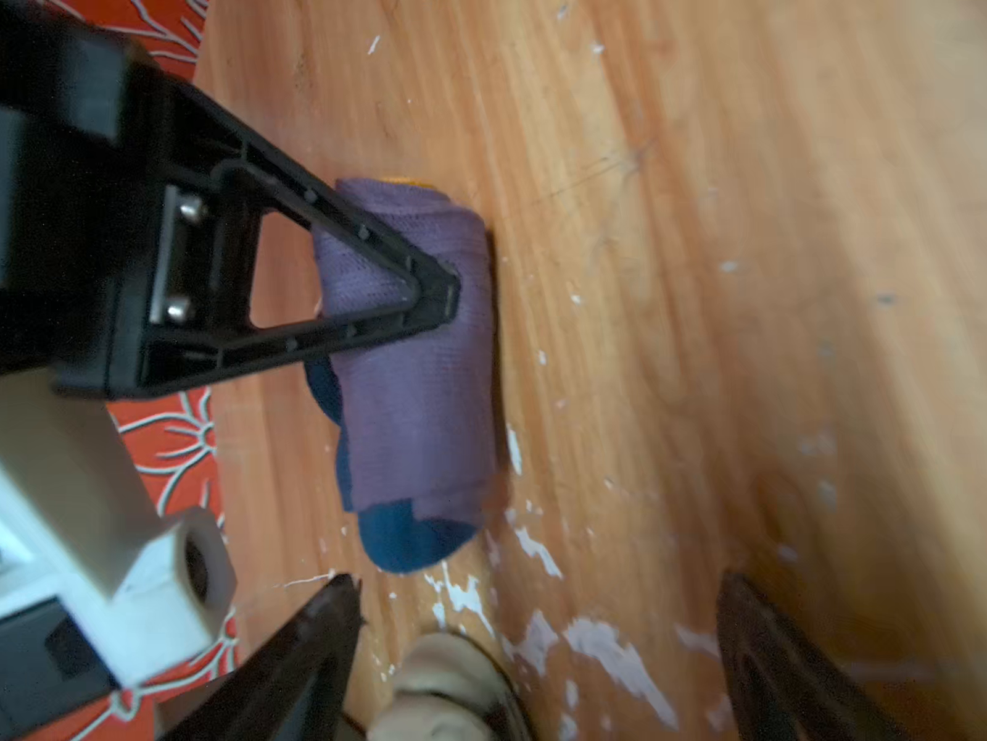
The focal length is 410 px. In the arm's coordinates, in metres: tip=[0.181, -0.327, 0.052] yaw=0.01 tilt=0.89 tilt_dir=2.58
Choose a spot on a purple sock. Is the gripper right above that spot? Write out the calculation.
Purple sock: pixel (417, 372)
Spot straight below the gripper: (618, 541)
Offset right in the picture: about -0.047 m
Offset up in the picture: about 0.045 m
Picture right, in the arm's axes = (cos(yaw), sin(yaw)) = (cos(0.01), sin(0.01)) = (1.000, 0.010)
Picture up, in the arm's axes = (-sin(yaw), cos(yaw)) = (-0.010, 1.000)
Move = offset right * picture right + offset up * picture up = -0.047 * (1.000, 0.010) + 0.045 * (-0.010, 1.000) = (-0.047, 0.045) m
New position = tip + move = (0.181, -0.327) + (-0.047, 0.045) = (0.134, -0.282) m
Length of the move = sqrt((-0.047)^2 + 0.045^2) = 0.065 m
Lined up (within 0.02 m)? 0.065 >= 0.02, so no
